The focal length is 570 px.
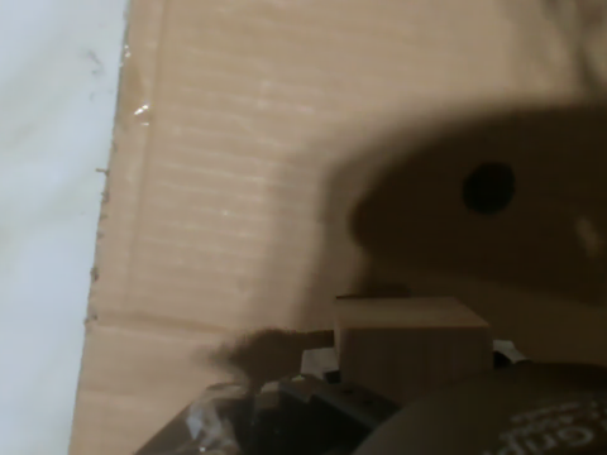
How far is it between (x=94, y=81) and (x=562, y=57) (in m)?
0.195

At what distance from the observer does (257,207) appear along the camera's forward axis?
0.240 m

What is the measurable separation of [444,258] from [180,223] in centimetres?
11.3

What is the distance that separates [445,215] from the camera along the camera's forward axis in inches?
9.58

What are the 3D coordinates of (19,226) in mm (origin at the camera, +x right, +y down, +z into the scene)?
(-118, 0, 240)

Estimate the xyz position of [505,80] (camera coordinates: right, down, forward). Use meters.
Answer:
(0.084, -0.062, 0.241)

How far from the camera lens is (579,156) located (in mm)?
244

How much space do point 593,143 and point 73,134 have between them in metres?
0.218

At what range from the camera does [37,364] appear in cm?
24.3

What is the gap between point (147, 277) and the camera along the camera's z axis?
239 mm

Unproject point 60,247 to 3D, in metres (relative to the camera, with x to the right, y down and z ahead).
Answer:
(-0.102, 0.008, 0.240)

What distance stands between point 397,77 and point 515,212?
0.076m

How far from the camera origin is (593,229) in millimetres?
246

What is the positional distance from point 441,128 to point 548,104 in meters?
0.046

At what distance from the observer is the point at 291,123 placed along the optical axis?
238mm

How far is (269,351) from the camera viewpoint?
24.3 cm

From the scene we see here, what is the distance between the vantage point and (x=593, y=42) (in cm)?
24.2

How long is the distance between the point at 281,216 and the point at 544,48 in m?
0.131
